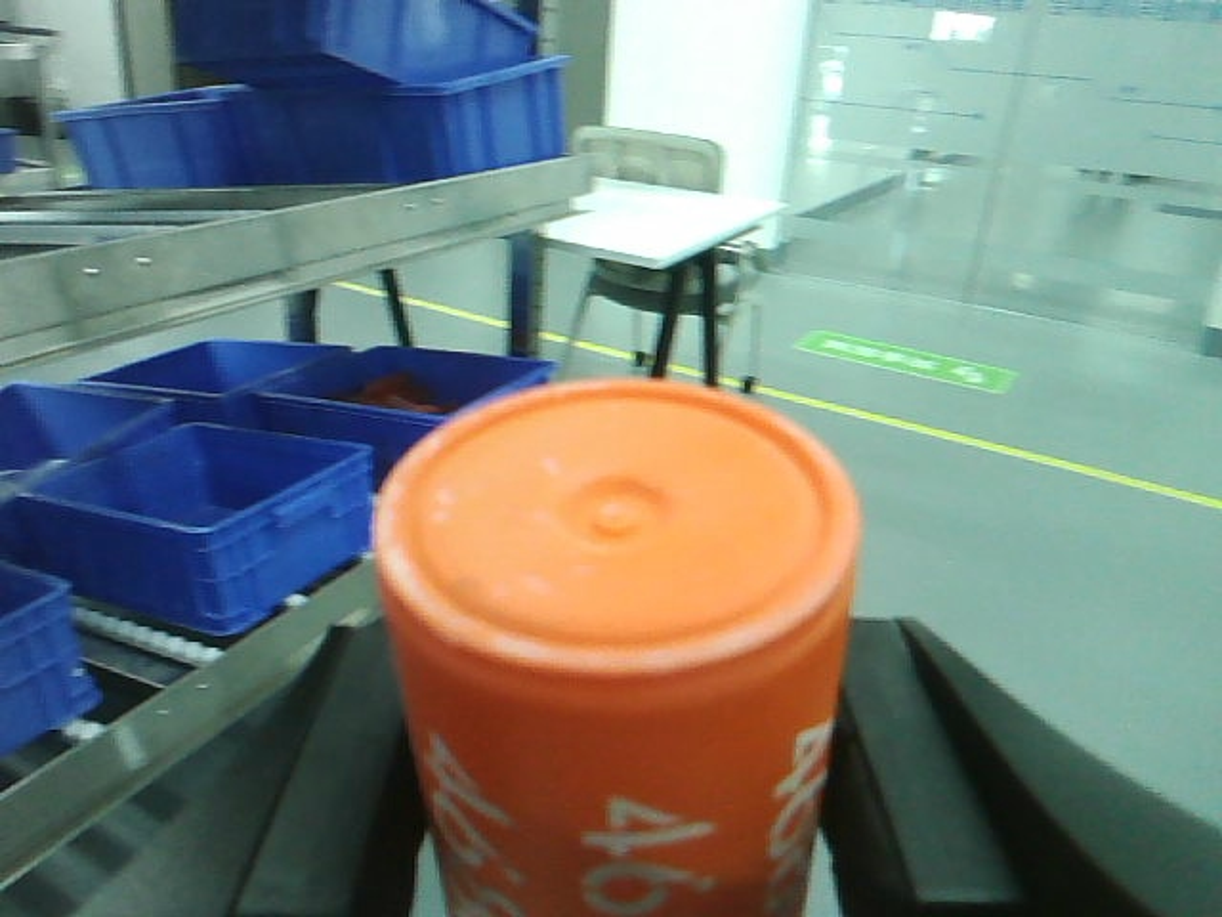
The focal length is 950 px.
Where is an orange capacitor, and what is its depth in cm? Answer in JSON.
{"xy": [615, 631], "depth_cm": 7.5}
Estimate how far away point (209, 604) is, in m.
1.21
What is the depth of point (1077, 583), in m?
2.89
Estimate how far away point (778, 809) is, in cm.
8.5
